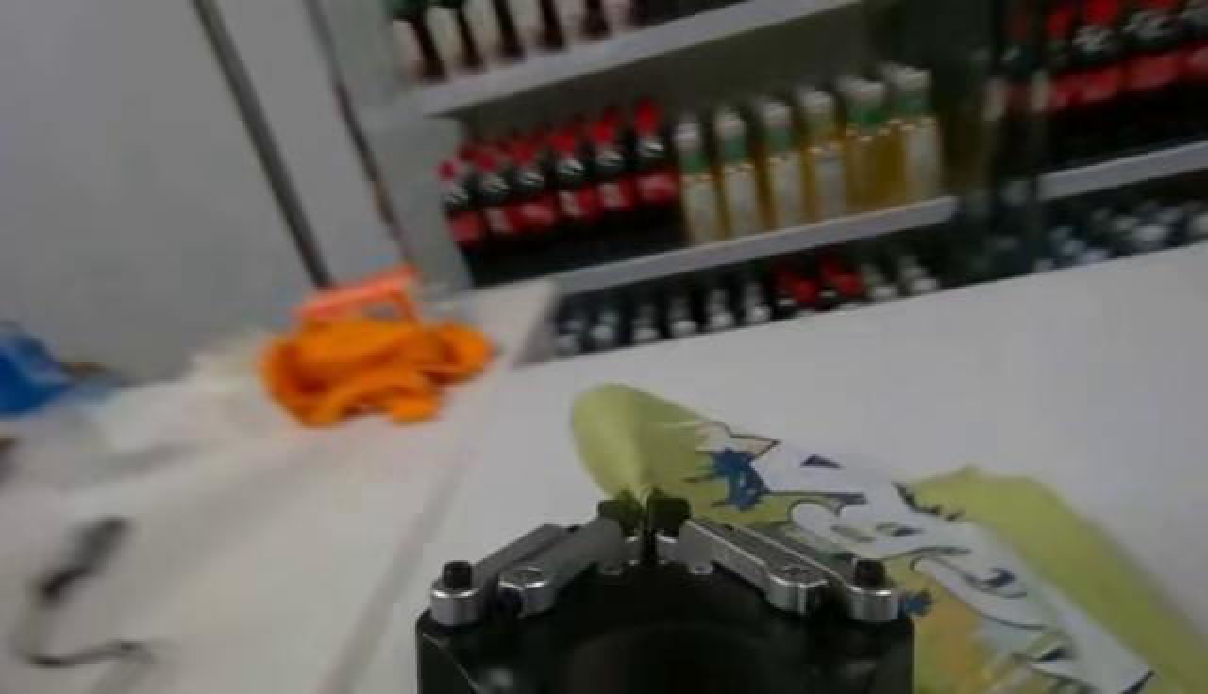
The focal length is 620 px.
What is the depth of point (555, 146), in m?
1.083
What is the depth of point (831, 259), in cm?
122.0
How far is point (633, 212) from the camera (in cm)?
109.1
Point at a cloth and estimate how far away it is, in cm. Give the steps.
Location: (350, 366)
Opposite edges: (261, 374), (483, 364)
Apparent span = √((483 - 261)² + (374 - 364)²) = 222 px
Real span ≈ 24.4 cm
Distance from the camera = focal length × real span / apparent span = 620 × 24.4 / 222 = 68.1 cm
